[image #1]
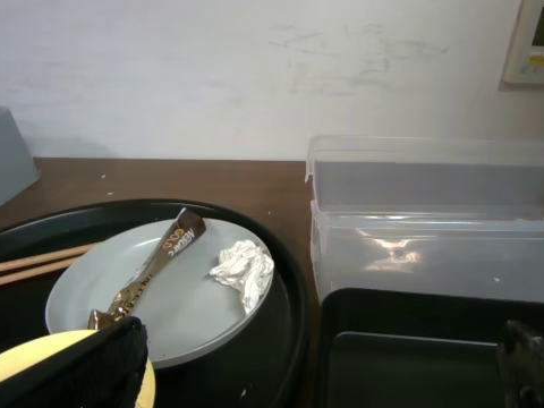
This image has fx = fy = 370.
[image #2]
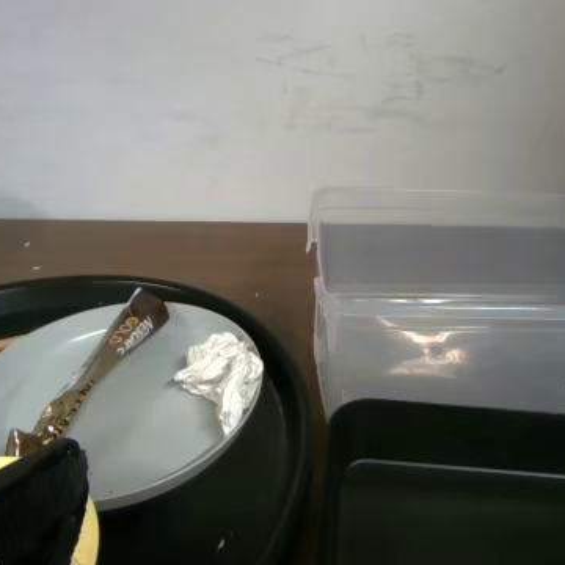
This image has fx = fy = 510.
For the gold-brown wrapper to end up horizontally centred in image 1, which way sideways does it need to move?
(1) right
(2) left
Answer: 1
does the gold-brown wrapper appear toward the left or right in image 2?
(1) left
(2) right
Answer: 1
